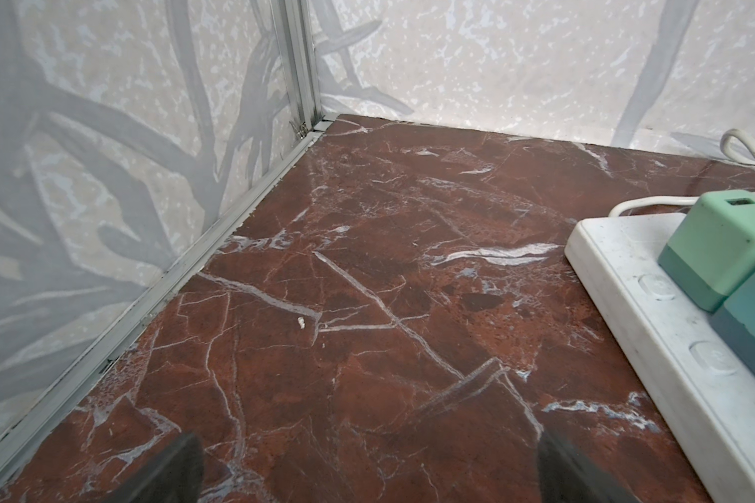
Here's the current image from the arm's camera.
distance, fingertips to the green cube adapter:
19.5 cm
